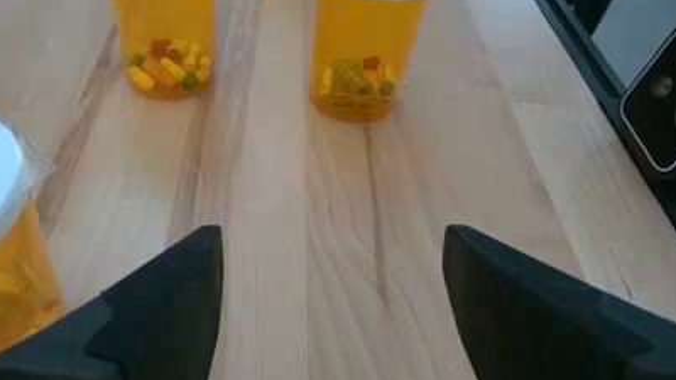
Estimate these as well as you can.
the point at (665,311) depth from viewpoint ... 0.19 meters
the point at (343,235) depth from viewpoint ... 0.19 meters
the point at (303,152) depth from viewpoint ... 0.21 meters
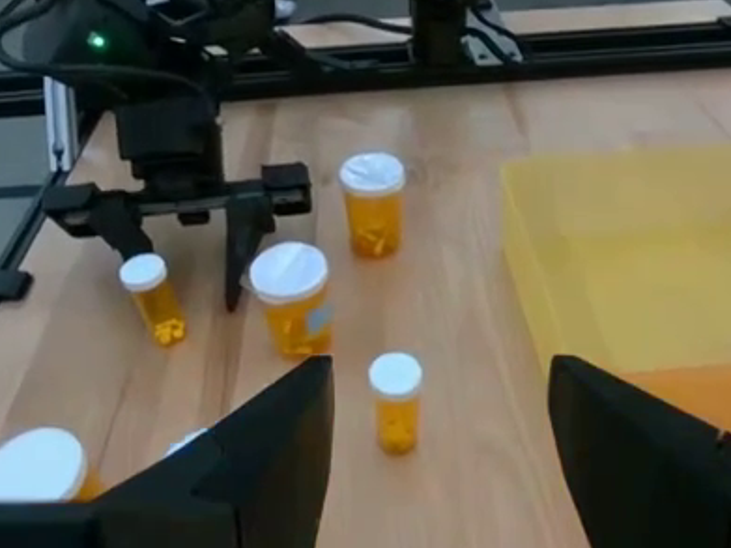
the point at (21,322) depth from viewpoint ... 0.43 meters
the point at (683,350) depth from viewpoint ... 0.37 meters
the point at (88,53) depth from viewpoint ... 0.37 meters
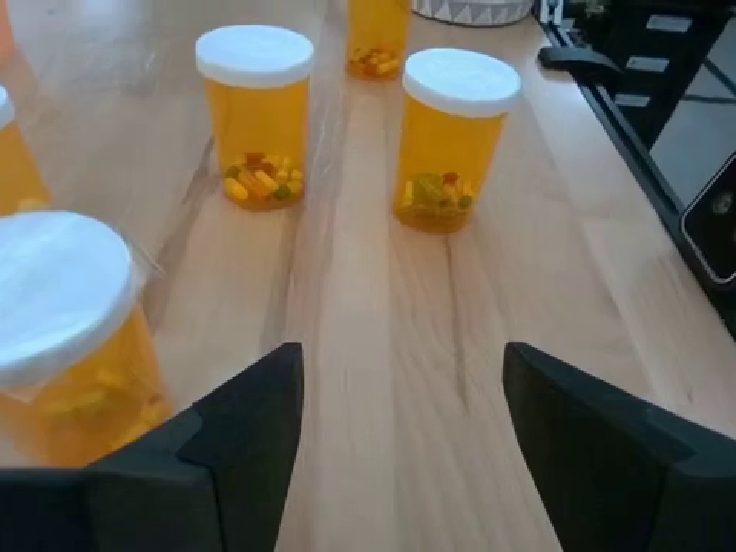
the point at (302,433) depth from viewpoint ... 0.15 meters
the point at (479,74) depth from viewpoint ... 0.19 meters
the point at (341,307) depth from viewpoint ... 0.19 meters
